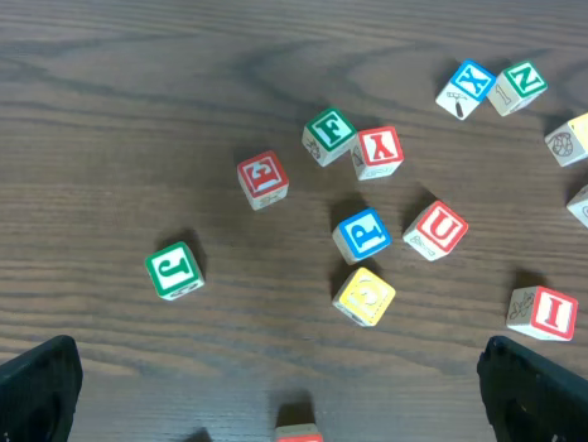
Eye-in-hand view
In the end effector's frame, where vertically is the umbrella-marked cube at pixel (x=466, y=90) compared with the gripper's line of pointing?
up 1.8 centimetres

In 3D, how far are the fingertips from the block at pixel (x=541, y=315)?
about 26.8 centimetres

The umbrella-marked cube at pixel (x=466, y=90) is to the right of the end effector, true? Yes or no?
yes

How far must you still advance to be level with the green-edged cube at pixel (x=328, y=137)?
about 23.8 centimetres

The green-edged cube at pixel (x=328, y=137) sits on which side of the fingers, left or right?
right

Camera distance of the umbrella-marked cube at pixel (x=466, y=90)?
about 33.1 centimetres

